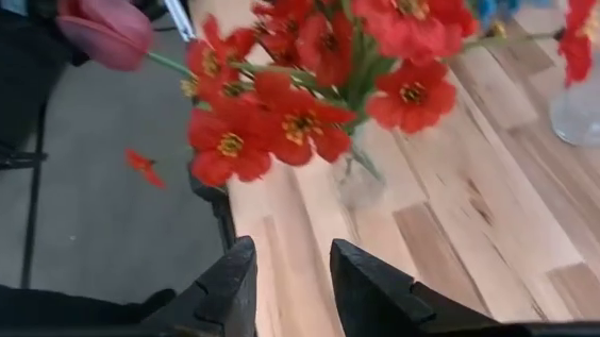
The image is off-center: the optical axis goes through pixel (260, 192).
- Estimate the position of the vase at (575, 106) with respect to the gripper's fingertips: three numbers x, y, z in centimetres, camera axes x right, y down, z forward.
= (27.4, -9.7, 20.7)
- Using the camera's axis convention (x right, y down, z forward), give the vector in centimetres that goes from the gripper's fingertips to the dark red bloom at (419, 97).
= (5.9, -6.2, 4.7)
